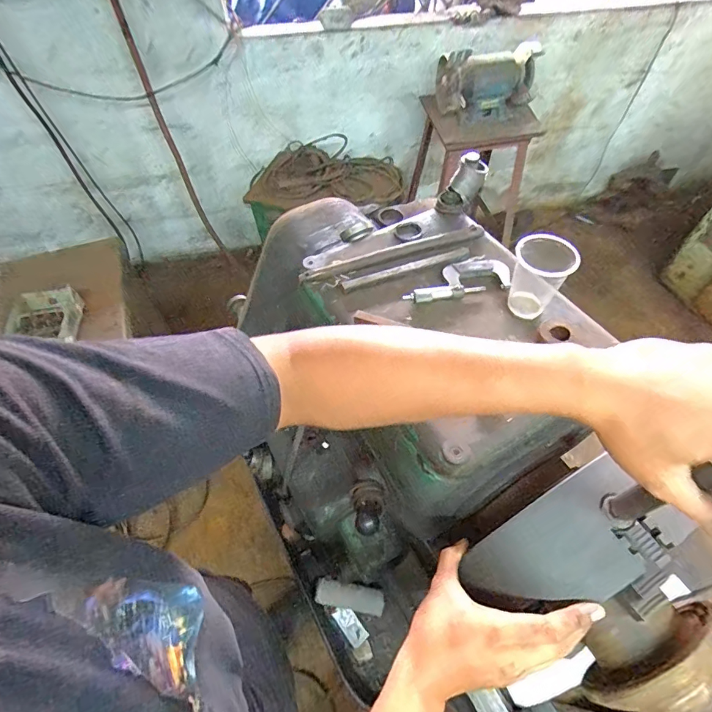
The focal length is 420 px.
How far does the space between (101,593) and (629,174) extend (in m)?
2.654

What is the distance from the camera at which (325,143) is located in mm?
1690

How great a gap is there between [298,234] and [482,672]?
623 mm

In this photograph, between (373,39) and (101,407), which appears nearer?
(101,407)

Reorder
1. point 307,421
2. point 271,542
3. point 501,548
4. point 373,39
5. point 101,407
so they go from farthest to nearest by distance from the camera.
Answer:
point 373,39
point 271,542
point 501,548
point 307,421
point 101,407

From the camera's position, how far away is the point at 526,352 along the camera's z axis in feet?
1.007

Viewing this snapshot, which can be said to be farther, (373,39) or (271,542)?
(373,39)

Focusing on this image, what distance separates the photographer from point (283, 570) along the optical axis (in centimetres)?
136.0

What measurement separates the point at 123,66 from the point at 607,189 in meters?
2.211

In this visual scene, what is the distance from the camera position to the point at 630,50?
1.688m

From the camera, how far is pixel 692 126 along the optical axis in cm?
197.3

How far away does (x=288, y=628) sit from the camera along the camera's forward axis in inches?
50.60

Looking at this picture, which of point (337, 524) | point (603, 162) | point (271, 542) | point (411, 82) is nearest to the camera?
point (337, 524)

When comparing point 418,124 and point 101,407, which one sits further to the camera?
point 418,124

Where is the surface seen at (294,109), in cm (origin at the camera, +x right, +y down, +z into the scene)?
(-24.9, -99.9, 170.5)

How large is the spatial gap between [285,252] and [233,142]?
1.120 metres

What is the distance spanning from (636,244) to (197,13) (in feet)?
7.793

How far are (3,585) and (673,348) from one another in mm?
398

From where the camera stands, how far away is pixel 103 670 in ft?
0.668

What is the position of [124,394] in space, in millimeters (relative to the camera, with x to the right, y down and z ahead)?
(-126, 21, 229)

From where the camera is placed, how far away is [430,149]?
183.9 centimetres

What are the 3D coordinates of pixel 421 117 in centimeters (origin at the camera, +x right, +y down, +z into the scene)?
(27.9, -102.2, 180.2)

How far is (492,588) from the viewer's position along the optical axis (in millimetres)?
397
